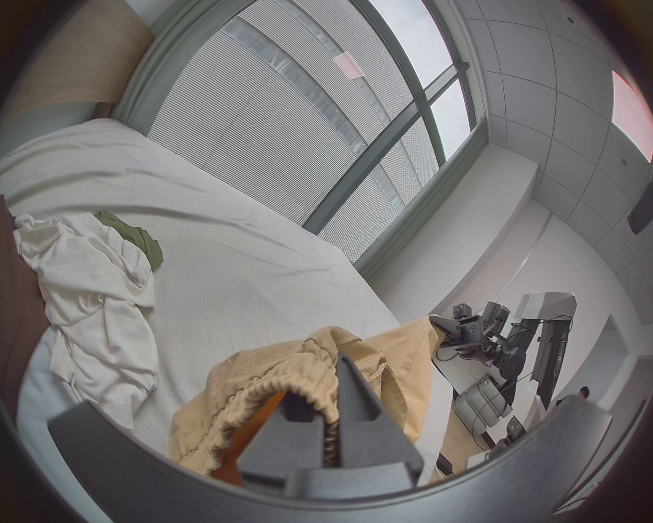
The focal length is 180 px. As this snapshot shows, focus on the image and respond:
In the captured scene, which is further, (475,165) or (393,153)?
(475,165)

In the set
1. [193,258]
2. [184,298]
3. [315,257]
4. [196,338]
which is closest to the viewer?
[196,338]

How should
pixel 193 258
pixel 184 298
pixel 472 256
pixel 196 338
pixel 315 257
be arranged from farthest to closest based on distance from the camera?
1. pixel 472 256
2. pixel 315 257
3. pixel 193 258
4. pixel 184 298
5. pixel 196 338

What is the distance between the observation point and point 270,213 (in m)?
1.016

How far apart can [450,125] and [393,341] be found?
2.370 meters

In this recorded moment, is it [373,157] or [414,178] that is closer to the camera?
[373,157]

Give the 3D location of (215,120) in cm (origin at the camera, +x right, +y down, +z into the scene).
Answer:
(-64.5, -82.2, 73.7)

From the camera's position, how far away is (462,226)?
169.5 cm

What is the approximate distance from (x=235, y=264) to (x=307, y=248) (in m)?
0.566

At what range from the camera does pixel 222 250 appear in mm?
428

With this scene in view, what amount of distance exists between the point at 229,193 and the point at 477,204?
2445mm

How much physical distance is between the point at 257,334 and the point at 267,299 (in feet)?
0.375

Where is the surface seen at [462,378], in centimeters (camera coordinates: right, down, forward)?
(179.4, 154.0, 170.5)

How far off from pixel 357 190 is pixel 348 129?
1.643 ft

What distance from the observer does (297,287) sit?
56.9 centimetres

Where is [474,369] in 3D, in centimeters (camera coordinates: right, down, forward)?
(192.5, 140.9, 164.3)

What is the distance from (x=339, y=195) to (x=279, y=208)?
49.4 centimetres

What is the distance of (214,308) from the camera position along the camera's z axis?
11.26 inches

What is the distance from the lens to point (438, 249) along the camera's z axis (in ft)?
5.955

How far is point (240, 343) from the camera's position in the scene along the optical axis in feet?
0.900

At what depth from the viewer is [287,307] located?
447 mm

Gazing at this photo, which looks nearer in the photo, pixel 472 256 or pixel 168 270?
pixel 168 270

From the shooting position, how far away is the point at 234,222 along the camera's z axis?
1.933 ft
